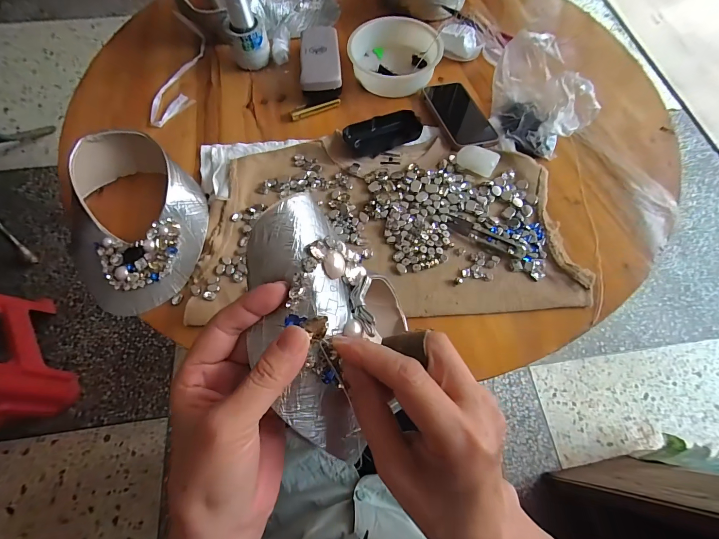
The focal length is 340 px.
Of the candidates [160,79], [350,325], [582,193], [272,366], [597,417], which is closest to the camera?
[272,366]

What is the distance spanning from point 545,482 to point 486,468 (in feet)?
3.234

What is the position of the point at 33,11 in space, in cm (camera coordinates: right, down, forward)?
(-179.1, -141.7, 186.4)

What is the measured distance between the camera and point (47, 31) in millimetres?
1600

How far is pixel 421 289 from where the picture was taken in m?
0.399

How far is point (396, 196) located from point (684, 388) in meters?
1.174

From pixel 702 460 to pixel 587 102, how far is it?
2.802 feet

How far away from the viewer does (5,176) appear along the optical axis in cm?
135.1

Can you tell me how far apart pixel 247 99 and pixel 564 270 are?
526 mm

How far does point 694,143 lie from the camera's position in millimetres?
1401

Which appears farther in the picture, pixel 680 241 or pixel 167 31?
pixel 680 241

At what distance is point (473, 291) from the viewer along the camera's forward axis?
398 millimetres

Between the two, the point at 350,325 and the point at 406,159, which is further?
the point at 406,159

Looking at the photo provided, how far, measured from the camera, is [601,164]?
484 mm

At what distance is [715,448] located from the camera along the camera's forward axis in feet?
3.122

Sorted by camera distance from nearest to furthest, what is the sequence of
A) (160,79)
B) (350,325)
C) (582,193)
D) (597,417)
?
(350,325) → (582,193) → (160,79) → (597,417)

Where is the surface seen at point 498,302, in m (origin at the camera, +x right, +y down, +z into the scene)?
(0.160, 0.038, 0.390)

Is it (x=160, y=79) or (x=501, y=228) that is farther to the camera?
(x=160, y=79)

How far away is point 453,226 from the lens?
0.431 metres

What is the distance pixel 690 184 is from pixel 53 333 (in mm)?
2348

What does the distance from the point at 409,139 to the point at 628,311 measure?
43.48 inches

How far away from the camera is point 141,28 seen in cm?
62.8

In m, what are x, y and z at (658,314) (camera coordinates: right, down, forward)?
(0.982, 0.149, 1.115)
